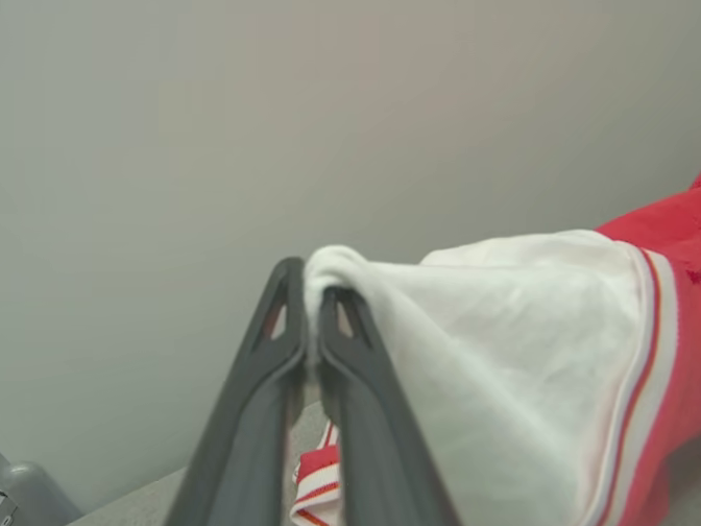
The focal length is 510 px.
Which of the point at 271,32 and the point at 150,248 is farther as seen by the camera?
the point at 150,248

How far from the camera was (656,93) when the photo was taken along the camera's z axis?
1.844 feet

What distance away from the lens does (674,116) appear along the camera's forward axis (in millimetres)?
581

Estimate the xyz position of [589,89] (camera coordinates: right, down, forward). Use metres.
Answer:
(0.243, -0.178, 0.536)

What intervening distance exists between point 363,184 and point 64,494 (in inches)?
18.90

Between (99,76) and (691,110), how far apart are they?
603 millimetres

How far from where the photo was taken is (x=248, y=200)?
1.507 feet

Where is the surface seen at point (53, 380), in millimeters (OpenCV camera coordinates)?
(-293, 117, 476)

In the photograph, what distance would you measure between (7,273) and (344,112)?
1.086 ft

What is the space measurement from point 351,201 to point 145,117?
20.5 centimetres

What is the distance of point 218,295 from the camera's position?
0.493 metres

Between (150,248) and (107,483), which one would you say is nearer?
(150,248)

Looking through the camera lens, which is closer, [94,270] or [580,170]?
[94,270]

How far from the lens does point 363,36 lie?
42.9 centimetres

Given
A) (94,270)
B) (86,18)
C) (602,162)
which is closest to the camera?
(86,18)

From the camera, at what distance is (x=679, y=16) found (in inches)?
20.54

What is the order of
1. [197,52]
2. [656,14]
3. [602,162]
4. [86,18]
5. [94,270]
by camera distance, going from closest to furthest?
[86,18], [197,52], [94,270], [656,14], [602,162]

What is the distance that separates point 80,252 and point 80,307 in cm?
5.8

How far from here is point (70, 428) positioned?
1.669 ft

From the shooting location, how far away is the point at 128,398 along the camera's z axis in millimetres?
514

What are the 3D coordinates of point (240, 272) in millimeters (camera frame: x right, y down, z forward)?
(-108, 9, 490)

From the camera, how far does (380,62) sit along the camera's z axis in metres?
0.444
